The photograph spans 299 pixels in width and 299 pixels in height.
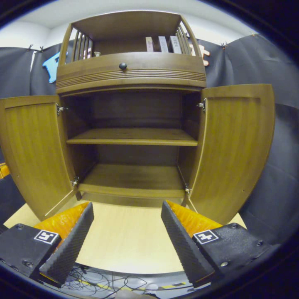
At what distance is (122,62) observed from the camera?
355mm

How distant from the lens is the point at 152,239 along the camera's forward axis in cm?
40.7

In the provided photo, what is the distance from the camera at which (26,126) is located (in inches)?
10.68

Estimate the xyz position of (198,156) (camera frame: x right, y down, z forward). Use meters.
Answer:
(0.190, 0.030, 0.488)

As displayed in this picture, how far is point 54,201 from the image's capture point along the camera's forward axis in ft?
1.368

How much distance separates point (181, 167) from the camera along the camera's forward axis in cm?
76.0

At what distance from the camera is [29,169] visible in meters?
0.297

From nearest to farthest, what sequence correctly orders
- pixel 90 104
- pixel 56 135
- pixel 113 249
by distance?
pixel 113 249, pixel 56 135, pixel 90 104

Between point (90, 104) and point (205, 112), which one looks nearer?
point (205, 112)

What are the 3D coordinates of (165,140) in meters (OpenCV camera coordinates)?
(0.060, -0.040, 0.504)

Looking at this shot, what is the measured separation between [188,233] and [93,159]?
2.781 ft

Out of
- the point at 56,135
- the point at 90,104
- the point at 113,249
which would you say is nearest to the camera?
the point at 113,249

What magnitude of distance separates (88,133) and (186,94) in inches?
20.92

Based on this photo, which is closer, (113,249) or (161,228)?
(113,249)

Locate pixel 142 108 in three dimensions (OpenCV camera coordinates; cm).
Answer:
(-3.4, -27.4, 75.2)

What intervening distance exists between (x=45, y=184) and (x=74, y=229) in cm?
45.0

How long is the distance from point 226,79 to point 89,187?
1405mm

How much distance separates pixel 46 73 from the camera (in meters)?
0.705

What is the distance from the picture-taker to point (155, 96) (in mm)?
727

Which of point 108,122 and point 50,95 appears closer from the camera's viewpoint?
point 50,95

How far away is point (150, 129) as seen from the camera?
69.7cm

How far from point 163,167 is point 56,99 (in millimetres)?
756

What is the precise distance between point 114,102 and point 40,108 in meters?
0.474
